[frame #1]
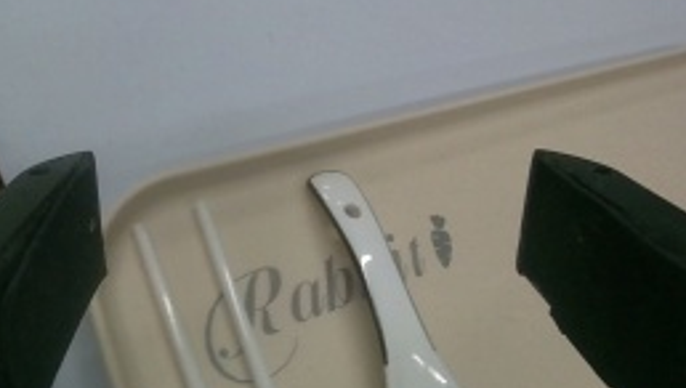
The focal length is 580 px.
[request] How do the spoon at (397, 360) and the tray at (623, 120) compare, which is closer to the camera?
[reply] the spoon
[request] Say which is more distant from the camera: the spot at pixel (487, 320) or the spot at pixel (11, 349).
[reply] the spot at pixel (487, 320)
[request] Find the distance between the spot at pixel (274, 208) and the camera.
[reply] 198mm
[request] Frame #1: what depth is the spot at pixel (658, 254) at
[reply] 76mm
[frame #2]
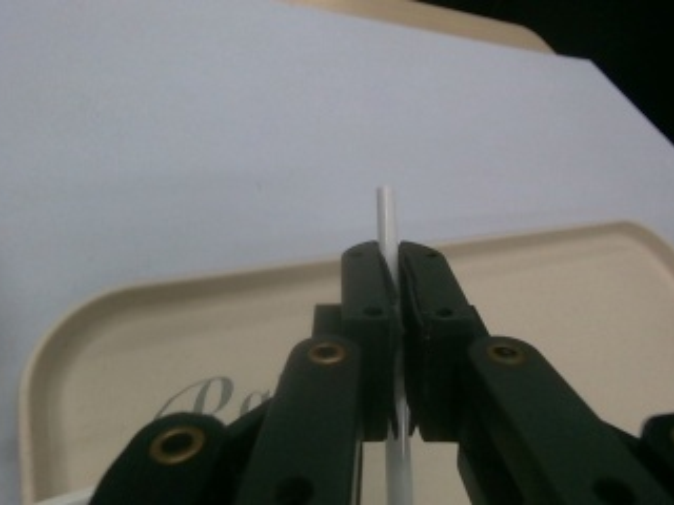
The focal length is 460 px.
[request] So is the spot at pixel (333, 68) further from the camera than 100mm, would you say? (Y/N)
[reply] Y
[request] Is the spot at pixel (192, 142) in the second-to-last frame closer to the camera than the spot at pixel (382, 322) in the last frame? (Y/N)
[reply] N
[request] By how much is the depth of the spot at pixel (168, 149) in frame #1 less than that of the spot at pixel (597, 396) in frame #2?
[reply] 29mm
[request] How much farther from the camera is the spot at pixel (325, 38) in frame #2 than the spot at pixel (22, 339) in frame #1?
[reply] 274mm
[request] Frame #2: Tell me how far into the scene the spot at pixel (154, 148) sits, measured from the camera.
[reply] 217mm
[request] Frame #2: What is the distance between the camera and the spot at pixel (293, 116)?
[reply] 270mm
